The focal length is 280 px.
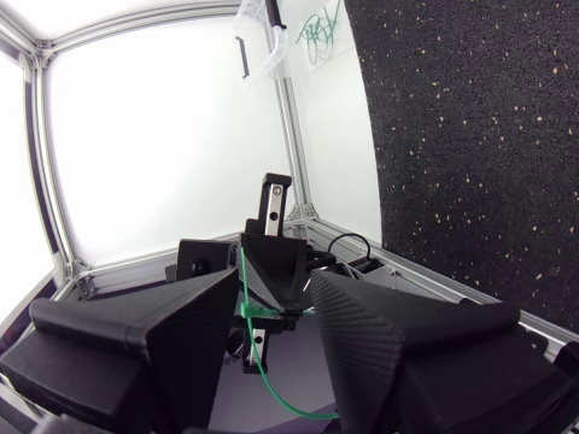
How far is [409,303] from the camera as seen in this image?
74 mm

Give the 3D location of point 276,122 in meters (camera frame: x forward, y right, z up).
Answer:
(0.796, -0.037, 0.286)

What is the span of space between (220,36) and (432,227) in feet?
2.494

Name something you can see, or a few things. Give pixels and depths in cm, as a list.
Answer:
- thin strap (249, 311): 11.8 cm

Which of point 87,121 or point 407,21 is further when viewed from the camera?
point 87,121

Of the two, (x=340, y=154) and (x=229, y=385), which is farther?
(x=229, y=385)

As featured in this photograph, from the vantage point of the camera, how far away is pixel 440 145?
33.6 cm

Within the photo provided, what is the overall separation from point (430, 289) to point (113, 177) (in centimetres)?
79.7

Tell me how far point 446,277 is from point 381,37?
0.402 m

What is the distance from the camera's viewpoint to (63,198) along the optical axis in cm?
59.5

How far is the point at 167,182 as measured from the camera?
0.712 meters

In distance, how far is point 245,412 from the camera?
1.151 m

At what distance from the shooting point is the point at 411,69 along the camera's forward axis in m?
0.334

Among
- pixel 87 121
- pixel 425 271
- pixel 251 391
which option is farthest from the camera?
pixel 251 391

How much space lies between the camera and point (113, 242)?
2.233 feet

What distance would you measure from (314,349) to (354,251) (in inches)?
52.29

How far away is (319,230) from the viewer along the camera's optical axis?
0.752 m

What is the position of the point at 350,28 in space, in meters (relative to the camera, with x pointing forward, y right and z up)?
(0.427, 0.122, 0.360)
